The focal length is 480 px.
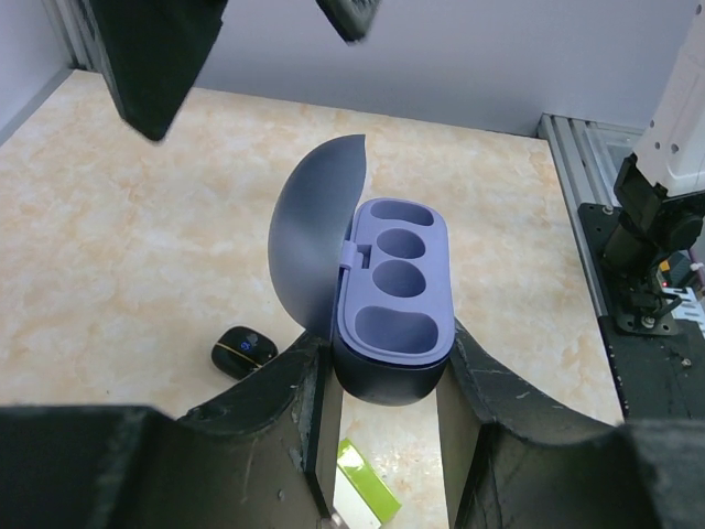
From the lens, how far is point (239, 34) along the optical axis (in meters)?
0.713

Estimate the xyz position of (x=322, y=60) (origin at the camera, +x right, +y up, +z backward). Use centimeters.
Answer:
(-4.5, 31.1, -72.7)

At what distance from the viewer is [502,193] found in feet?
2.033

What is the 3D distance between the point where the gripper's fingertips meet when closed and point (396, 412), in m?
0.290

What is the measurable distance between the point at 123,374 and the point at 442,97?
0.595 metres

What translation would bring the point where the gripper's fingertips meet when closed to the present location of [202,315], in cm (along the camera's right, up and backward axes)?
(-15.3, -2.9, -31.5)

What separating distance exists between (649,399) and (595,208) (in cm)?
26.4

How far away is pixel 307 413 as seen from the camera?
7.4 centimetres

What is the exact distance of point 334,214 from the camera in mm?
112

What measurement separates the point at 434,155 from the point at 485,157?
75mm

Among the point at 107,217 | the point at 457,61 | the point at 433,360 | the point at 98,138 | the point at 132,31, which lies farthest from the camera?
the point at 457,61

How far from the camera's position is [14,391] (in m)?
0.405

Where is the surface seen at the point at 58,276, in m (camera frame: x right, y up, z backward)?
(-0.285, -0.011, -0.482)

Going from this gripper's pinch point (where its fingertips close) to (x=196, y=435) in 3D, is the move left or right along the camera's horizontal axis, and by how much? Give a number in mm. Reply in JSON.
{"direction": "left", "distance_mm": 25}

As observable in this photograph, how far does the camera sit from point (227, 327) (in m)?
0.458

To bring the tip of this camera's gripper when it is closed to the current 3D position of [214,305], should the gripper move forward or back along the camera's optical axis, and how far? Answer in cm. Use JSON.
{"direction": "forward", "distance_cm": 32.4}

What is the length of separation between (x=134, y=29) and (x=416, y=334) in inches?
4.62

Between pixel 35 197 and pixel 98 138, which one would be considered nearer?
pixel 35 197

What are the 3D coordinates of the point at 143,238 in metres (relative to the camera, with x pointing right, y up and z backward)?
(-0.220, 0.027, -0.521)

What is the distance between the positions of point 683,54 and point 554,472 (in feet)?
1.497

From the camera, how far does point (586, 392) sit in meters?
0.440

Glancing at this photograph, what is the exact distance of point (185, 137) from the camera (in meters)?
0.637

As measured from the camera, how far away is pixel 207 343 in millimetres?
446

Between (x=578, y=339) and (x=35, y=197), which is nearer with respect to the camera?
(x=578, y=339)

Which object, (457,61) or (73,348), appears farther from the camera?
(457,61)

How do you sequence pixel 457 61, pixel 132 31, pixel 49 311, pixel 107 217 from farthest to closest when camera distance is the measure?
1. pixel 457 61
2. pixel 107 217
3. pixel 49 311
4. pixel 132 31

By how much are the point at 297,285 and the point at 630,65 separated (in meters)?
0.773
